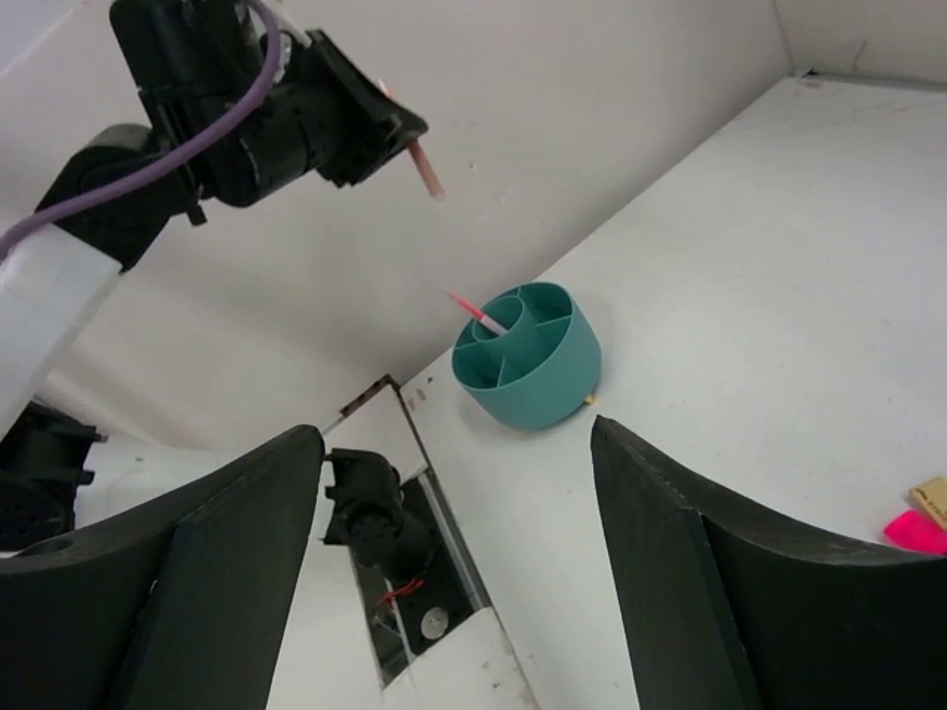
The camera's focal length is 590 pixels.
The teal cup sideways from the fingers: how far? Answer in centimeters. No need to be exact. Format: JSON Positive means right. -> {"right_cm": 6}
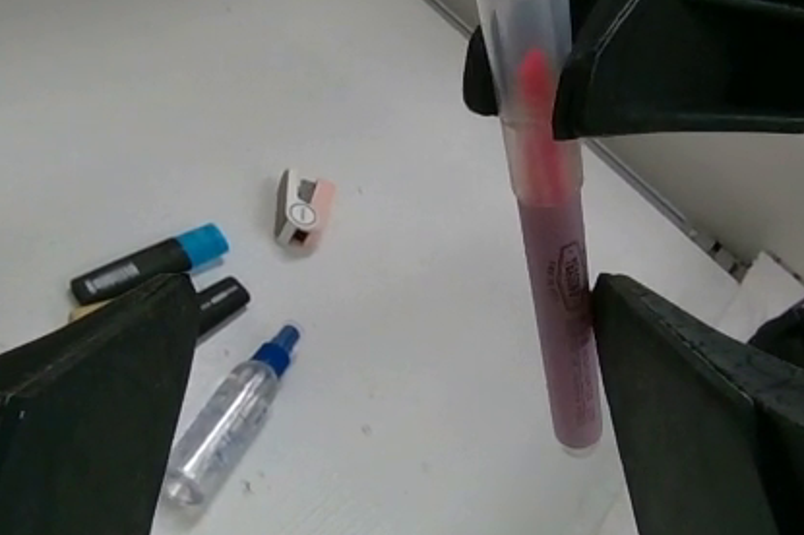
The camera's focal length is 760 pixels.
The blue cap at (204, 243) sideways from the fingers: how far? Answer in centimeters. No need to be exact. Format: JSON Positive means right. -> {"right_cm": -14}
